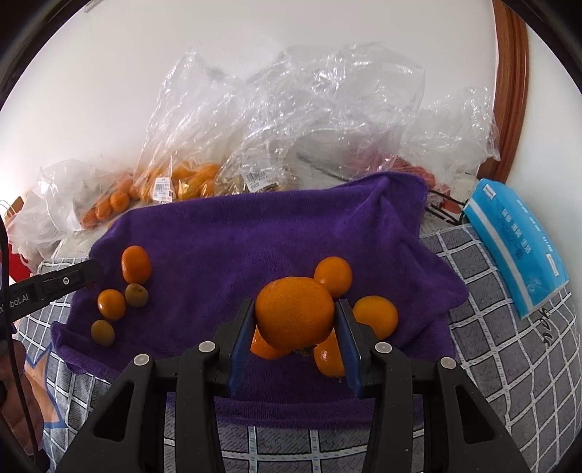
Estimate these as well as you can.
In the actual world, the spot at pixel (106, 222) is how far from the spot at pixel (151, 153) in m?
0.154
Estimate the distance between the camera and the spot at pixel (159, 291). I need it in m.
0.190
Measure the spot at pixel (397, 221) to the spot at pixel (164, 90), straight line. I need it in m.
0.328
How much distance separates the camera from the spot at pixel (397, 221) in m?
0.187
